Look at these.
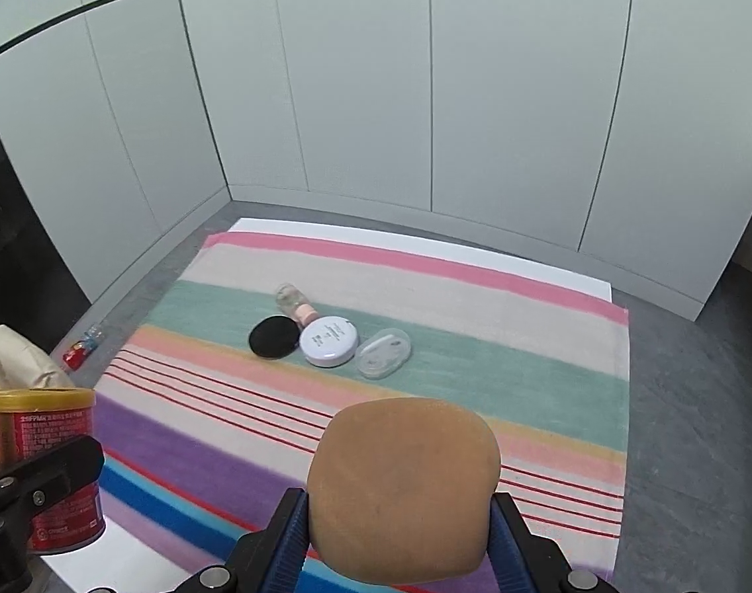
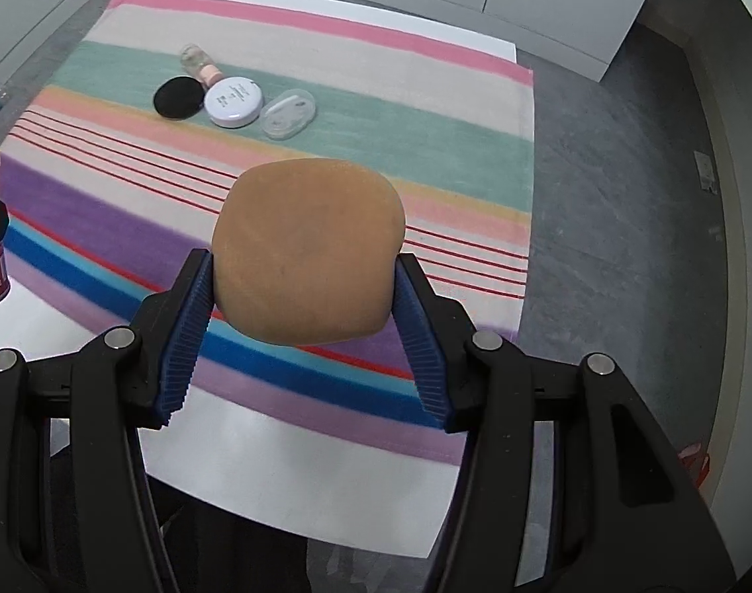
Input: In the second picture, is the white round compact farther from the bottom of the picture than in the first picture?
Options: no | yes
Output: yes
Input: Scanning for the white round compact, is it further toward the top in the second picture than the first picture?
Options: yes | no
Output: yes
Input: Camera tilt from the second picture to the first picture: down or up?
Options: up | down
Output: up
